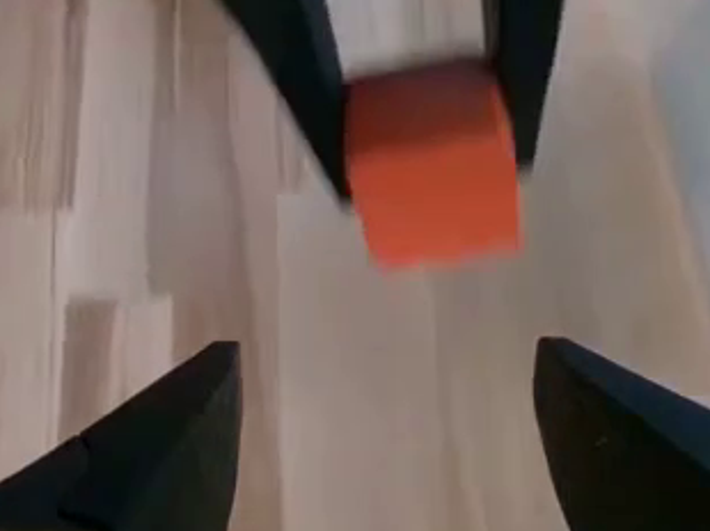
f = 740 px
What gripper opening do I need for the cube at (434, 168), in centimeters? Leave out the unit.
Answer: 3
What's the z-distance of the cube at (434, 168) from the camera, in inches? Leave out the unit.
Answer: 6
